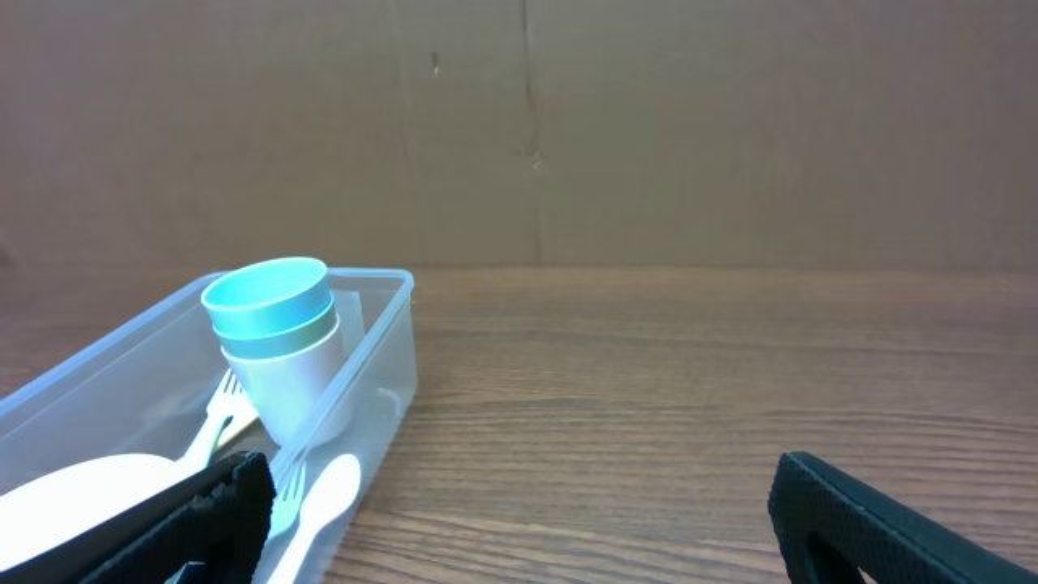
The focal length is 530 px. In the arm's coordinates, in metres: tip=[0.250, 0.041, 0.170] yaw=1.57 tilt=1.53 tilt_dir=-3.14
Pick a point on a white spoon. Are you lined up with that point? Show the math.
White spoon: at (336, 485)
Going straight down, the gripper lands: below the picture
Offset right in the picture: about -0.121 m
Offset up in the picture: about 0.159 m
Picture right, in the arm's axes = (cos(yaw), sin(yaw)) = (cos(1.57), sin(1.57)) = (0.001, 1.000)
Picture up, in the arm's axes = (-sin(yaw), cos(yaw)) = (-1.000, 0.001)
Move = offset right * picture right + offset up * picture up = -0.121 * (0.001, 1.000) + 0.159 * (-1.000, 0.001) = (-0.159, -0.121) m
Goal = tip + move = (0.250, 0.041) + (-0.159, -0.121) = (0.091, -0.080) m
Distance to move = sqrt((-0.159)^2 + (-0.121)^2) = 0.200 m
Lined up (within 0.02 m)? 0.200 >= 0.02, so no
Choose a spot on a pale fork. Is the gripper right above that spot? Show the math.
Pale fork: at (294, 484)
Going straight down, the gripper lands: below the picture
Offset right in the picture: about -0.110 m
Offset up in the picture: about 0.106 m
Picture right, in the arm's axes = (cos(yaw), sin(yaw)) = (cos(1.57), sin(1.57)) = (0.001, 1.000)
Picture up, in the arm's axes = (-sin(yaw), cos(yaw)) = (-1.000, 0.001)
Move = offset right * picture right + offset up * picture up = -0.110 * (0.001, 1.000) + 0.106 * (-1.000, 0.001) = (-0.106, -0.110) m
Goal = tip + move = (0.250, 0.041) + (-0.106, -0.110) = (0.144, -0.069) m
Distance to move = sqrt((-0.106)^2 + (-0.110)^2) = 0.153 m
Lined up (within 0.02 m)? 0.153 >= 0.02, so no
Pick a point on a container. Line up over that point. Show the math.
Container: at (117, 403)
Going straight down, the gripper lands: below the picture
Offset right in the picture: about -0.272 m
Offset up in the picture: about 0.201 m
Picture right, in the arm's axes = (cos(yaw), sin(yaw)) = (cos(1.57), sin(1.57)) = (0.001, 1.000)
Picture up, in the arm's axes = (-sin(yaw), cos(yaw)) = (-1.000, 0.001)
Move = offset right * picture right + offset up * picture up = -0.272 * (0.001, 1.000) + 0.201 * (-1.000, 0.001) = (-0.201, -0.272) m
Goal = tip + move = (0.250, 0.041) + (-0.201, -0.272) = (0.049, -0.231) m
Distance to move = sqrt((-0.201)^2 + (-0.272)^2) = 0.338 m
Already lined up (within 0.02 m)? 0.338 >= 0.02, so no
